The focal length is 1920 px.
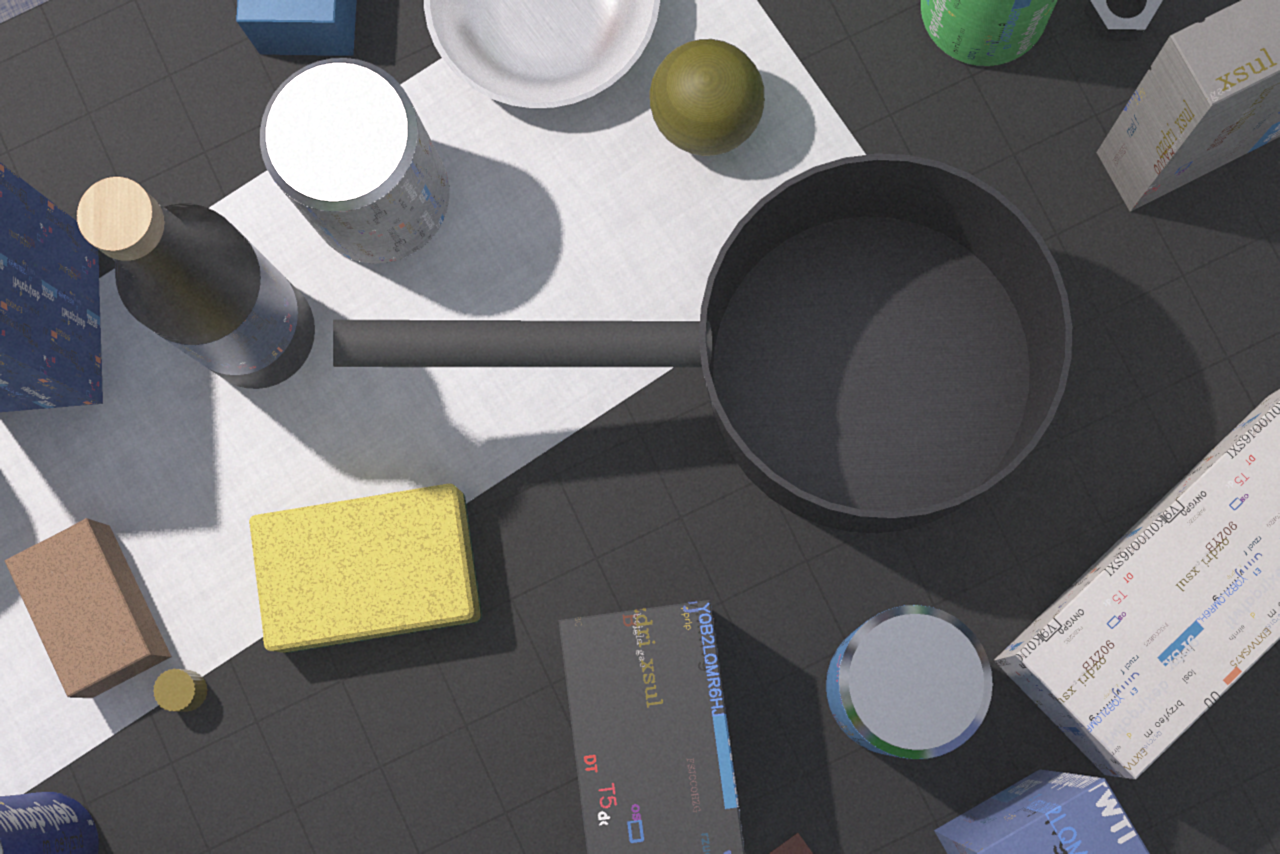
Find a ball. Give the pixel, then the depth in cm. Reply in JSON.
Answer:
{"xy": [707, 97], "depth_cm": 93.7}

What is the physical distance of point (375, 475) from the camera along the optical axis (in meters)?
0.973

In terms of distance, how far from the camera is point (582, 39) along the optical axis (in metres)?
1.000

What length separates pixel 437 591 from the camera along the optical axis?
0.928 metres

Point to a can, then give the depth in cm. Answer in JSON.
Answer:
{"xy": [910, 683], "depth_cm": 82.4}

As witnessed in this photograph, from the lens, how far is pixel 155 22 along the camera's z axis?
3.337ft

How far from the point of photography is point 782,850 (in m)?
0.933

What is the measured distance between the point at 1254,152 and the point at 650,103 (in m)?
0.309

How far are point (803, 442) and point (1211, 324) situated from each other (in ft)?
0.703

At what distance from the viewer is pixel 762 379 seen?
96.7 cm

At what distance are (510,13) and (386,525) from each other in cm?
27.9

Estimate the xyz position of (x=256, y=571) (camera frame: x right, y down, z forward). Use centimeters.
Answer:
(-18.7, 7.1, 93.5)

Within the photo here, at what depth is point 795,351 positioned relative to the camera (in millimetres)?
969

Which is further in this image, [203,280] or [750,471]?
[750,471]

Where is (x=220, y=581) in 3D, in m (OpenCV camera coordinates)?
(-0.212, 0.078, 0.969)

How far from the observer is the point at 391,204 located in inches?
35.51

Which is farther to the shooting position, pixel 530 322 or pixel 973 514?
pixel 973 514

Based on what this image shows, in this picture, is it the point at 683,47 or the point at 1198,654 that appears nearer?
the point at 1198,654

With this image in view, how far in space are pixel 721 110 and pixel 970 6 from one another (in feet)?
0.423
